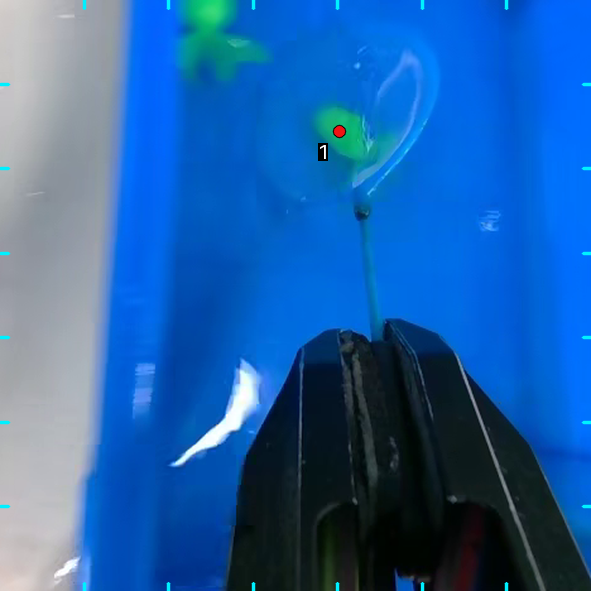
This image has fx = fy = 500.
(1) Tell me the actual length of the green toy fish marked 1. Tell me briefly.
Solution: Maybe 2.3 centimetres.
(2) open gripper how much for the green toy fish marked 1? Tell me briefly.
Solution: Around 1.4 centimetres, I'd say.
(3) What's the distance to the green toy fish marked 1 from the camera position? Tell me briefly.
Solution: Roughly 15.8 centimetres.
